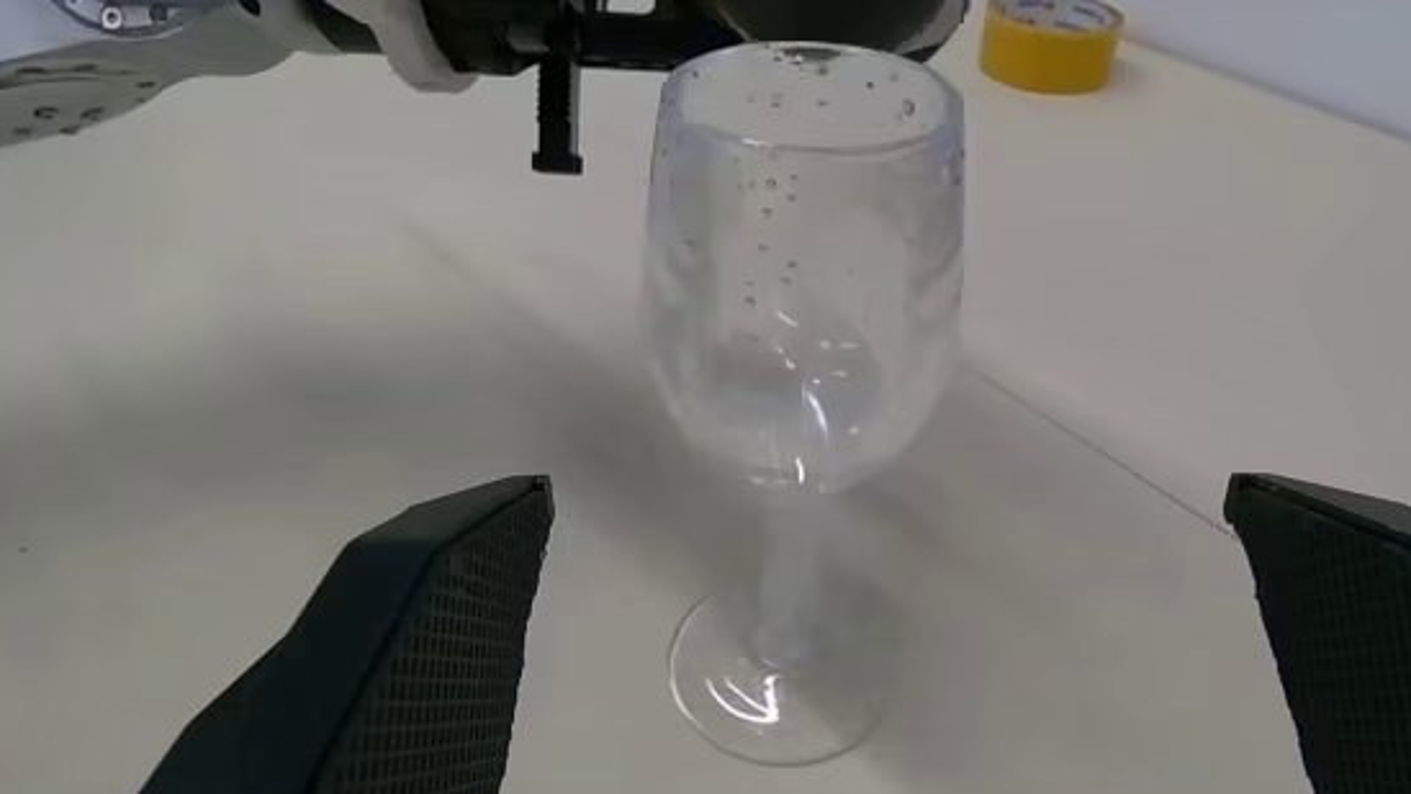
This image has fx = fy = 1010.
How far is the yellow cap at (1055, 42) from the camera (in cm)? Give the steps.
Real size ~ 8.4 cm
Opposite edges: (985, 34), (1113, 50)
Size in pixels = sqrt((1113 - 985)**2 + (50 - 34)**2) = 129 px
Depth = focal length * real size / size in pixels = 1010 * 8.4 / 129 = 65.8 cm
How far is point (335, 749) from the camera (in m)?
0.059
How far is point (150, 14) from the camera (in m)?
0.248
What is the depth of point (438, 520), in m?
0.082
